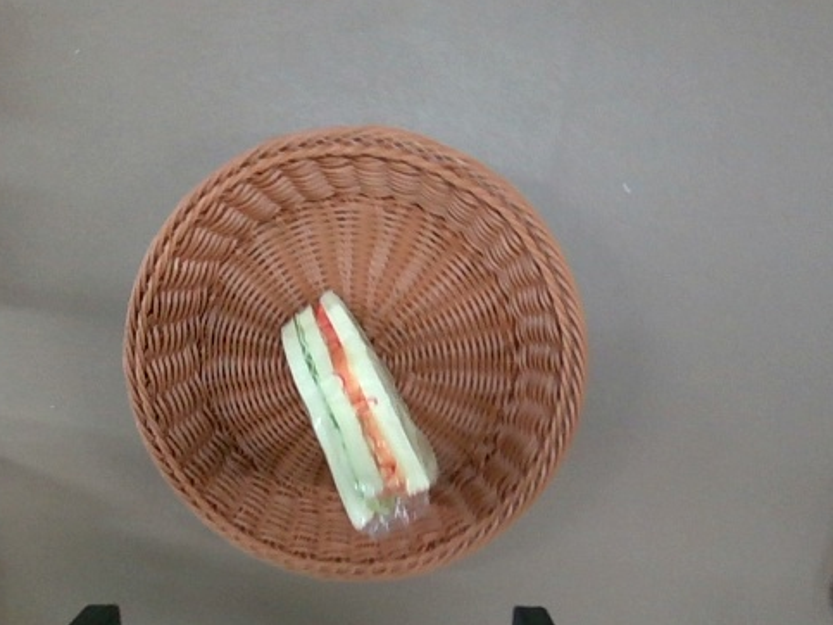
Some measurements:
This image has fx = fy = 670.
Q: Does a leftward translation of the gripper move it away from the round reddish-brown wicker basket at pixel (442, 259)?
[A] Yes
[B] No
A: [A] Yes
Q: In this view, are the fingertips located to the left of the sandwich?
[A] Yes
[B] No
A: [A] Yes
